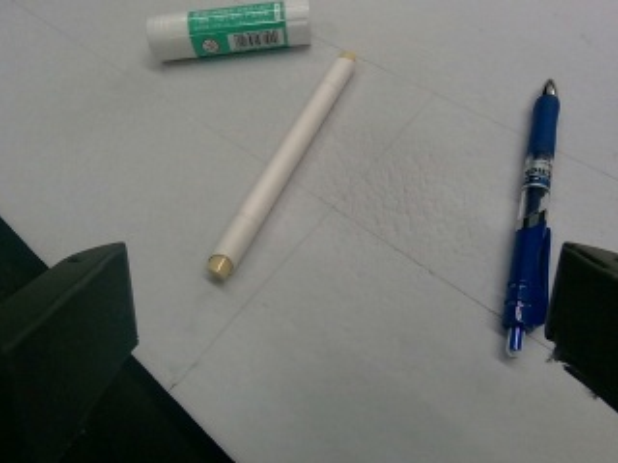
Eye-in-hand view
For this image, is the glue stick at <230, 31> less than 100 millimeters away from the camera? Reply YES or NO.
NO

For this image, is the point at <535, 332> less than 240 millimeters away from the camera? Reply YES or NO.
YES

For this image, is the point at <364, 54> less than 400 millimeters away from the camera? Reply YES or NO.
YES

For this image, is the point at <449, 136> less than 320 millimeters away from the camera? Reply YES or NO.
YES

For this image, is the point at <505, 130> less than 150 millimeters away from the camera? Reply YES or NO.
NO

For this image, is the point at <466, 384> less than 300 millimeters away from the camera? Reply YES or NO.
YES

